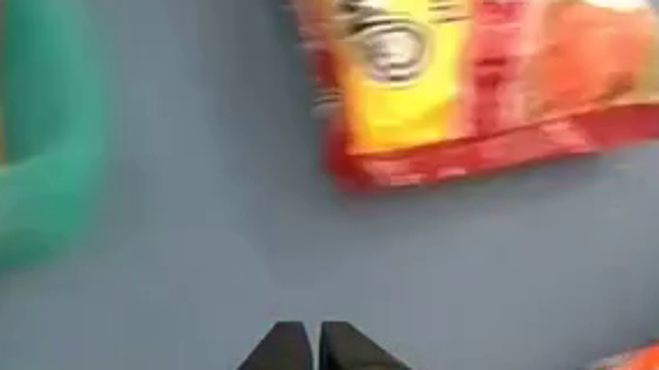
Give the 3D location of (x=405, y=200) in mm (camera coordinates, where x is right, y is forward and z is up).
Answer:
(23, 237, -5)

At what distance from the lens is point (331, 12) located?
0.229 m

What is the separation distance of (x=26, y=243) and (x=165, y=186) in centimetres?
4.5

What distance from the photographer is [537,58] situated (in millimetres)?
234

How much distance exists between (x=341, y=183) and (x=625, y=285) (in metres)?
0.093

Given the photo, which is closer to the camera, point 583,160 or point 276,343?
point 276,343

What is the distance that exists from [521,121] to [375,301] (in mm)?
70

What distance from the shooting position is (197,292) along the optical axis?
0.211 metres

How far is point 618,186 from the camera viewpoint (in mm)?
254

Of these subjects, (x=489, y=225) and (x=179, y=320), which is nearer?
(x=179, y=320)

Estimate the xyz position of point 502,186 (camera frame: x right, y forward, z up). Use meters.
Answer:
(0.054, 0.245, -0.001)

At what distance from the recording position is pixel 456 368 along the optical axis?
0.711 feet

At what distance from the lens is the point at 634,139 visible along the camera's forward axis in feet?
0.824

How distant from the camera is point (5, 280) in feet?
0.660

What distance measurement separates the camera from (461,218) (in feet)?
0.780

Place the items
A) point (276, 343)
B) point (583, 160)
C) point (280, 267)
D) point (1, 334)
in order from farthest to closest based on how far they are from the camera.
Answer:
point (583, 160)
point (280, 267)
point (1, 334)
point (276, 343)

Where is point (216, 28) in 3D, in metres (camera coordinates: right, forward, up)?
(-0.038, 0.251, 0.051)

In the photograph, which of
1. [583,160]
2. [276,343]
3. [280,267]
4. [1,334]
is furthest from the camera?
[583,160]

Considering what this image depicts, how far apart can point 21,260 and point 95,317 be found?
2.7 centimetres

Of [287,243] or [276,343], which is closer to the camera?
[276,343]

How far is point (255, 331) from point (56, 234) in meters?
0.062

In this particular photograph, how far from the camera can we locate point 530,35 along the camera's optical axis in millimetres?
234
